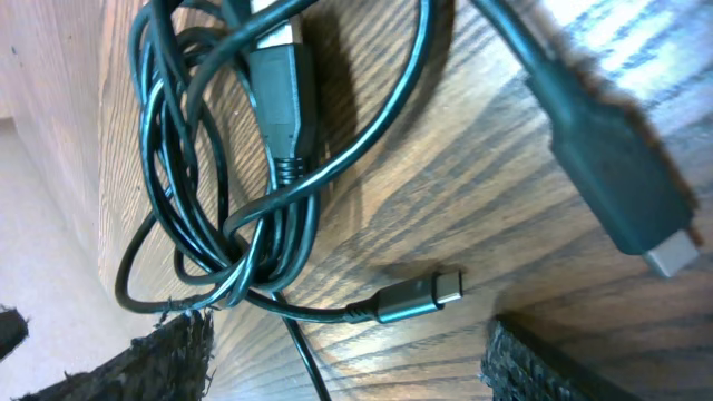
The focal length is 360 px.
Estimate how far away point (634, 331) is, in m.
0.076
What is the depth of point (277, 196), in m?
0.101
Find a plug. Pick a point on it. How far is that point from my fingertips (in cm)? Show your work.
Where the fingertips would meet: pixel (352, 331), depth ≈ 9.5 cm
Plug: pixel (615, 167), depth ≈ 6.2 cm
Forward = object depth - fingertip depth = 6.2 - 9.5 = -3.3 cm
Right of the fingertips ≈ 4.6 cm
Down from the fingertips ≈ -4.0 cm
Distance = √(forward² + right² + down²) = √((-3.3)² + 4.6² + (-4.0)²) = 6.9 cm
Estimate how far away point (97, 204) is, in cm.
44.5
